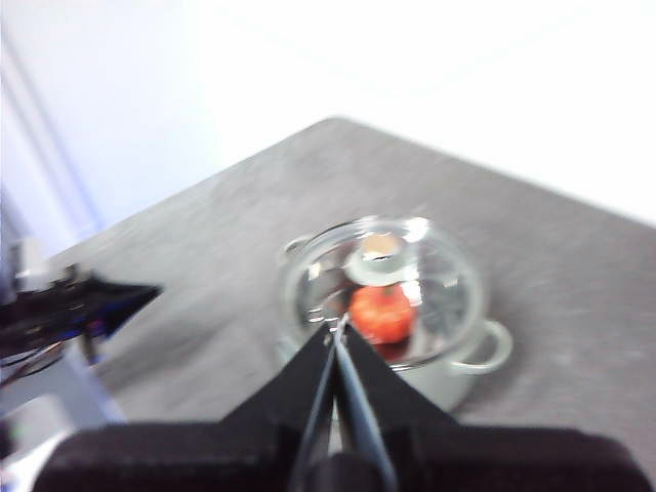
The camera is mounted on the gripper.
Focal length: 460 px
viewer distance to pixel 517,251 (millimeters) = 741
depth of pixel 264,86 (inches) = 50
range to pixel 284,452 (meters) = 0.06
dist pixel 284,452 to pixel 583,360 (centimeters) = 63
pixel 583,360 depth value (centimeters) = 59
